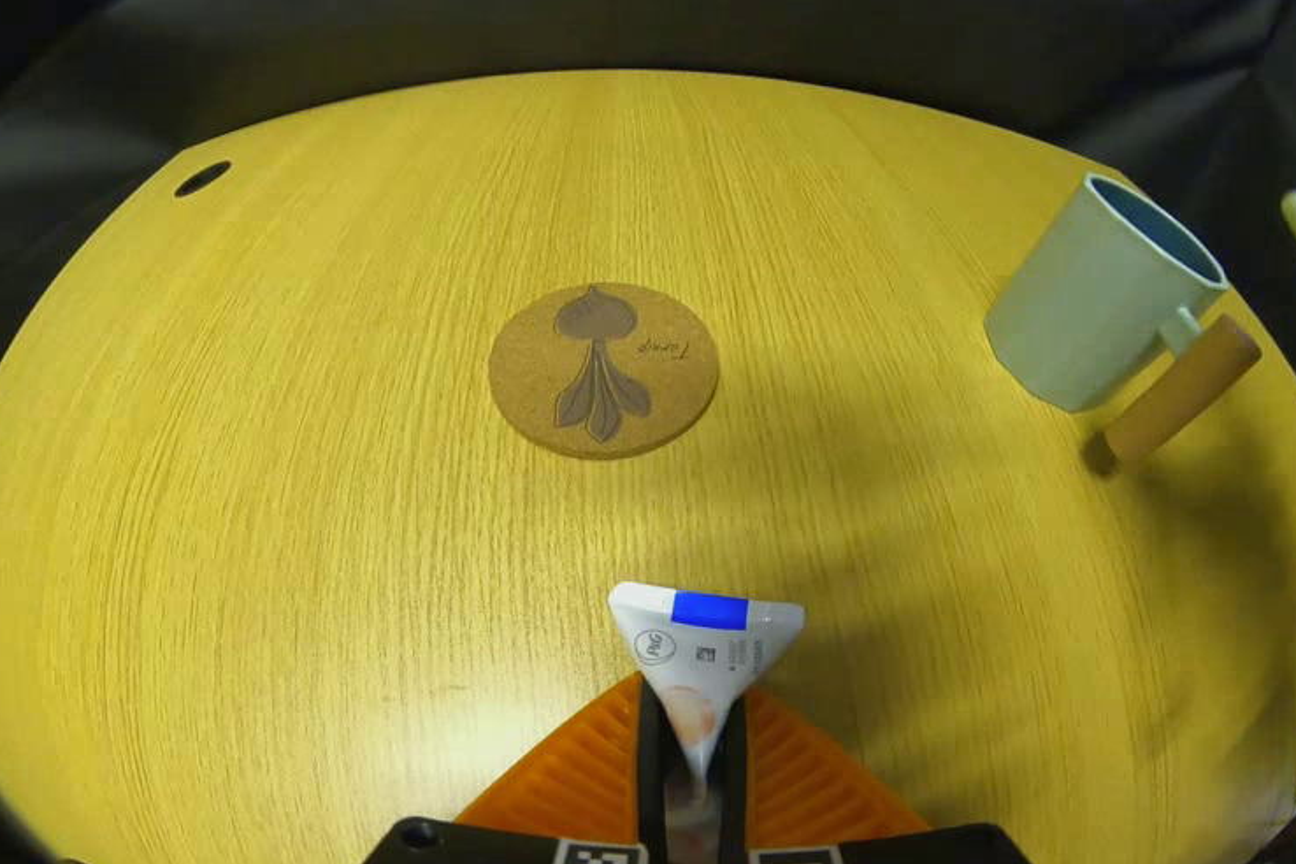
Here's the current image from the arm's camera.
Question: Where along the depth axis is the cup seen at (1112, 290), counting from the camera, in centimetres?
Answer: 16.0 centimetres

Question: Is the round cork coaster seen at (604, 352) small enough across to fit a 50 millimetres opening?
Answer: no

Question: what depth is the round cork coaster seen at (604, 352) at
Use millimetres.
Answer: 200 millimetres

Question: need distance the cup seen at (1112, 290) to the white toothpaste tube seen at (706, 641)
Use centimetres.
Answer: 19.9 centimetres

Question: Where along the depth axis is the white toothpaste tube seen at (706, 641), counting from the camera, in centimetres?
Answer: 12.1 centimetres

